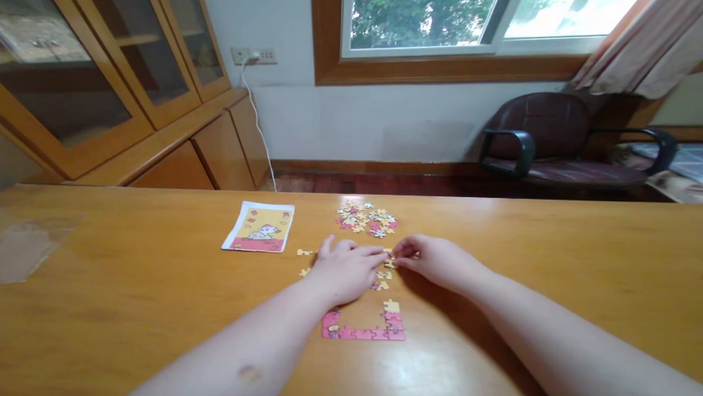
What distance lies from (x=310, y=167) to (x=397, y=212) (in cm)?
147.5

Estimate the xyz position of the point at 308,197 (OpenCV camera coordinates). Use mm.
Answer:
(-95, 0, 561)

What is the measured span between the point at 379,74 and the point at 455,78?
438mm

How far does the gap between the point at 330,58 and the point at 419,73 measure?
49.8 centimetres

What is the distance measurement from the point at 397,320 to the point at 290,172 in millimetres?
1736

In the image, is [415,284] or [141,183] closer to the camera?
[415,284]

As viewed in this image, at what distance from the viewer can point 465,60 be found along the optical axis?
1584 millimetres

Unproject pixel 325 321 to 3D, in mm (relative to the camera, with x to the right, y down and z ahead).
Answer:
(-33, 213, 318)

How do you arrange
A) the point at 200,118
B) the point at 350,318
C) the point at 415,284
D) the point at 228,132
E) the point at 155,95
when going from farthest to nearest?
the point at 155,95 > the point at 228,132 > the point at 200,118 > the point at 415,284 > the point at 350,318

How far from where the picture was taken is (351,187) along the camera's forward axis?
1935mm

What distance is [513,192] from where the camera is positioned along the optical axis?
6.171 ft

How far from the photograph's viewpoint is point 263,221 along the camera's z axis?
0.486m

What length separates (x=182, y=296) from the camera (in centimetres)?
32.7

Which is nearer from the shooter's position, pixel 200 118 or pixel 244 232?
pixel 244 232

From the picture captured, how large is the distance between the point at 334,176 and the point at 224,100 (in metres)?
0.956

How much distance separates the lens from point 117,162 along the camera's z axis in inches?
26.54

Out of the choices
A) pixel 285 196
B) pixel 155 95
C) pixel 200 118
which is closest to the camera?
pixel 285 196

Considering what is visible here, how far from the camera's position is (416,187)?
1.949 m

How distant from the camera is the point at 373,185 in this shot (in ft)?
6.347

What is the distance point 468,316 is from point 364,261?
15.8 cm

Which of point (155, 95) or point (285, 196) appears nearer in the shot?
point (285, 196)

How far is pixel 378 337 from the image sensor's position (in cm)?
30.9

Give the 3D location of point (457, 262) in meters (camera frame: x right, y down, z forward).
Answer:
(0.127, 0.107, 0.335)
